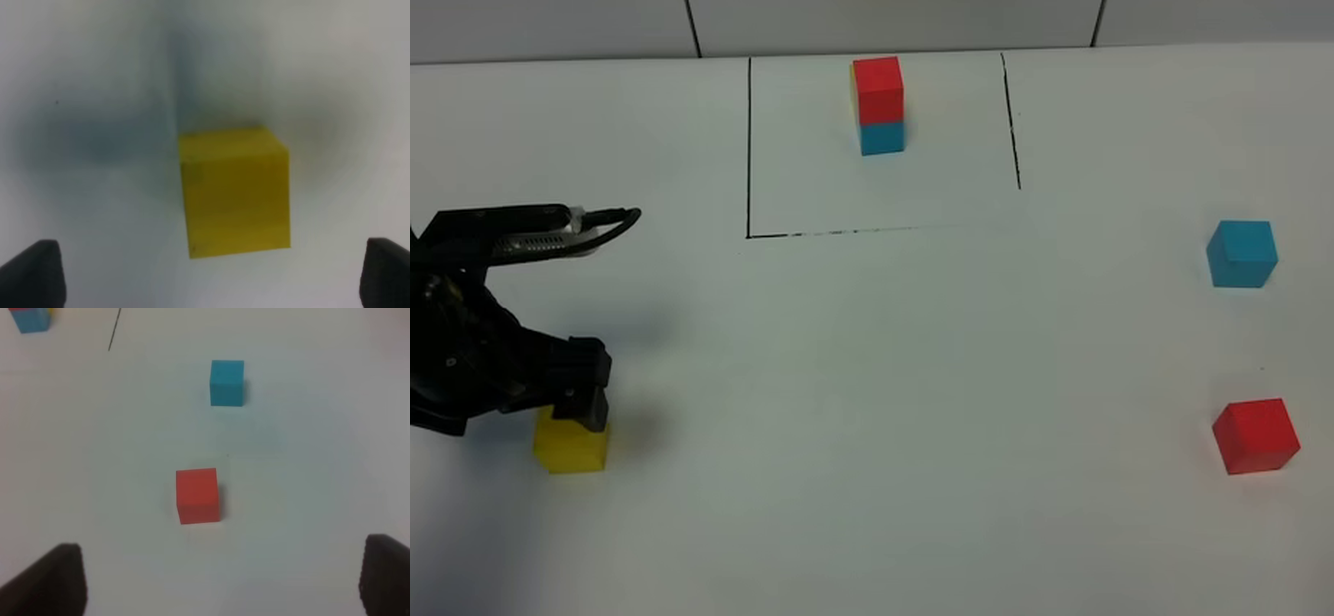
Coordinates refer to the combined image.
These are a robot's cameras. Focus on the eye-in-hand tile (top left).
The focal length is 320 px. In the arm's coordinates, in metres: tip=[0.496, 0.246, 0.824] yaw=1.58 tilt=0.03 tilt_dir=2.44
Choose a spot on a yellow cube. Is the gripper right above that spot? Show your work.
Yellow cube: at (235, 193)
Where the gripper would land: (217, 211)
Gap right in the image ≈ 0.007 m
Gap up in the image ≈ 0.008 m
Image right, in the arm's axes = (cos(yaw), sin(yaw)) = (cos(1.58), sin(1.58)) = (-0.009, 1.000)
Image up, in the arm's axes = (-sin(yaw), cos(yaw)) = (-1.000, -0.009)
Move = gap right · image right + gap up · image up = 0.007 · (-0.009, 1.000) + 0.008 · (-1.000, -0.009) = (-0.008, 0.007) m
New position = tip + move = (0.496, 0.246) + (-0.008, 0.007) = (0.488, 0.253) m
Distance to move = √((-0.008)² + 0.007²) = 0.011 m
Lined up (within 0.02 m)? 0.011 < 0.02, so yes
